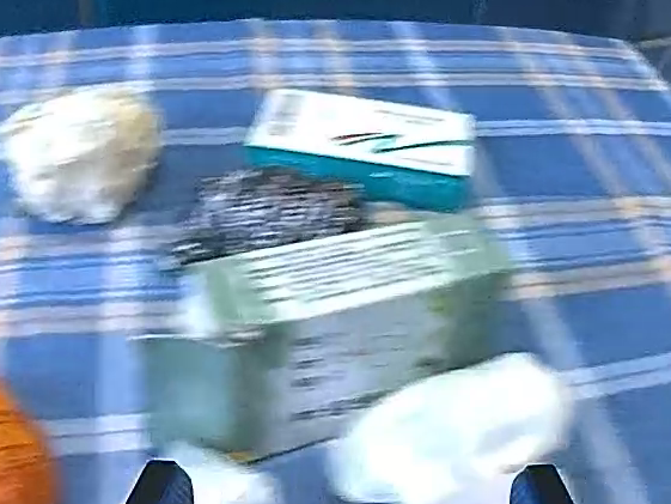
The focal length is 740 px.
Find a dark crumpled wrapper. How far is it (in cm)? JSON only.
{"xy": [274, 212], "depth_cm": 23.7}
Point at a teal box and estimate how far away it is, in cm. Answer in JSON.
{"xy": [361, 144], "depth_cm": 29.3}
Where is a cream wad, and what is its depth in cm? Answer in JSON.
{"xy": [83, 157], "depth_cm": 24.1}
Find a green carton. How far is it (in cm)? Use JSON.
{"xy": [339, 326], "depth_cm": 18.6}
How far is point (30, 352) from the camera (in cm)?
22.7
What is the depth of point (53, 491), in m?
0.184
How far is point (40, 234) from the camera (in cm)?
26.6
